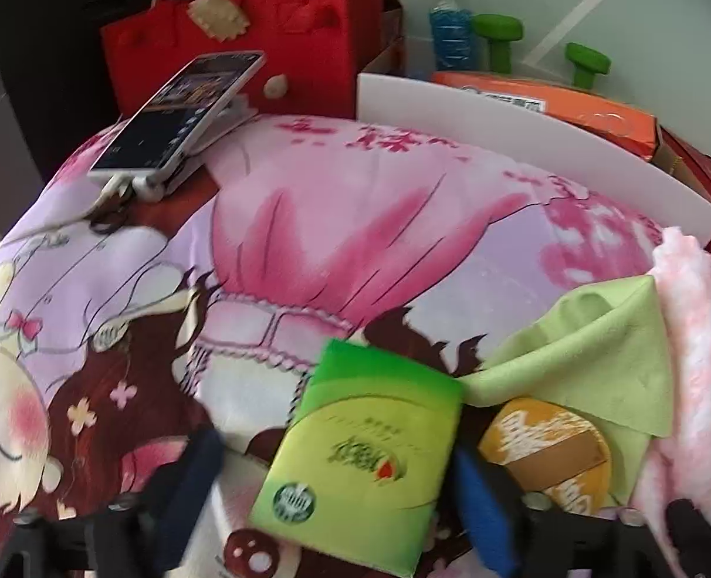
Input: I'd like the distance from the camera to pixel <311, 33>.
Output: Around 10in
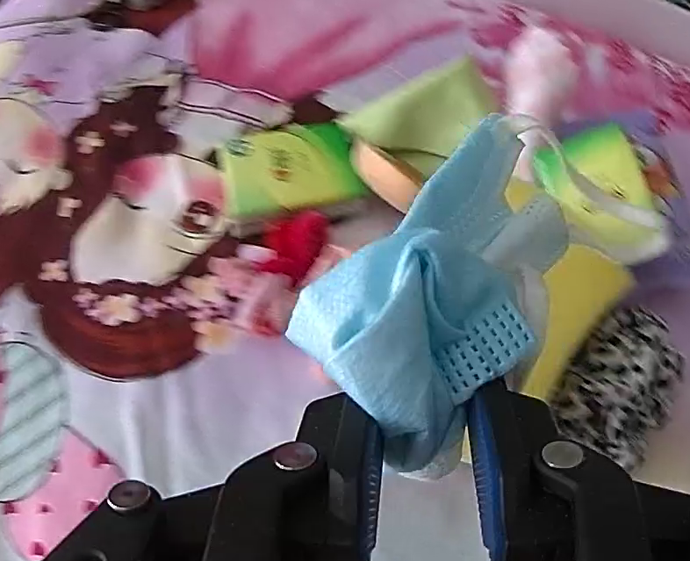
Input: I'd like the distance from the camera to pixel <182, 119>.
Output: Around 11in
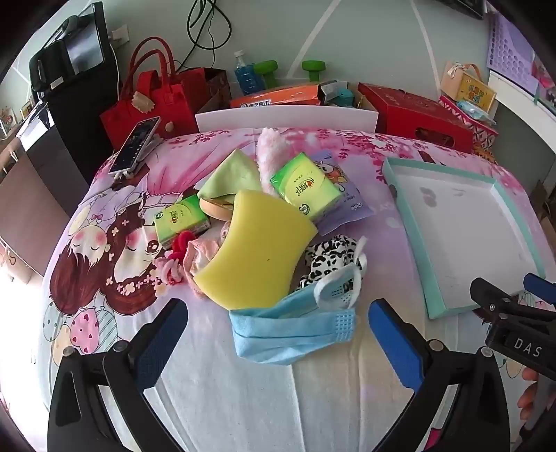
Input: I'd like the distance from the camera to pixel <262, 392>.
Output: Around 6in
